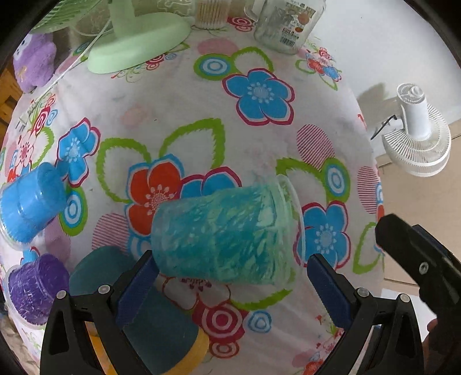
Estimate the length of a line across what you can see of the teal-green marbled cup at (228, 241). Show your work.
Physical span ≈ 5.7 cm
Edges: (217, 190), (238, 284)
Apparent span = √((238 − 217)² + (284 − 190)²) = 96 px
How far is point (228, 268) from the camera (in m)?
0.088
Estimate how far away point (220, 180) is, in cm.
15.1
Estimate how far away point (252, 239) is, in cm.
8.5
